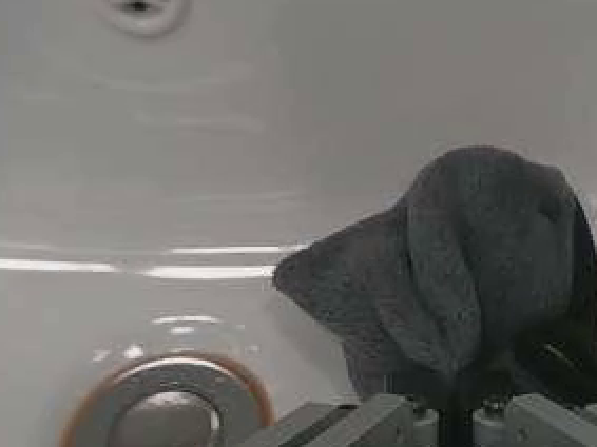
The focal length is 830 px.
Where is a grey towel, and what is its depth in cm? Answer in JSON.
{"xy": [425, 285], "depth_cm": 20.9}
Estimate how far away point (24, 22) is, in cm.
24.4
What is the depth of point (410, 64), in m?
0.245
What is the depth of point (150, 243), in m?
0.270
